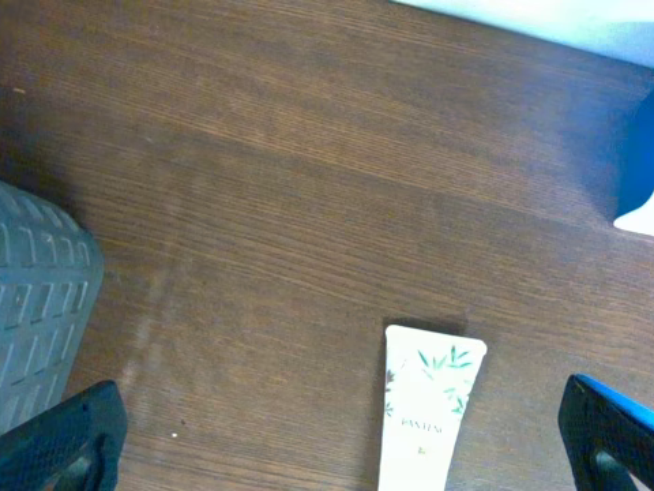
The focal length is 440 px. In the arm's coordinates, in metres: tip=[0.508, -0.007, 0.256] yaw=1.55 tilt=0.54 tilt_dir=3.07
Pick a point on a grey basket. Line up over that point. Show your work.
Grey basket: at (4, 257)
Going straight down, the gripper lands at: (334, 316)
Error right in the picture ≈ -0.164 m
Error up in the picture ≈ 0.036 m
Picture right, in the arm's axes = (cos(yaw), sin(yaw)) = (cos(1.55), sin(1.55)) = (0.021, 1.000)
Picture up, in the arm's axes = (-sin(yaw), cos(yaw)) = (-1.000, 0.021)
Move = error right × picture right + error up × picture up = -0.164 × (0.021, 1.000) + 0.036 × (-1.000, 0.021) = (-0.039, -0.163) m
Target = tip + move = (0.508, -0.007) + (-0.039, -0.163) = (0.469, -0.170) m
Distance to move = √((-0.039)² + (-0.163)²) = 0.168 m
Lined up already (within 0.02 m)? 0.168 ≥ 0.02, so no
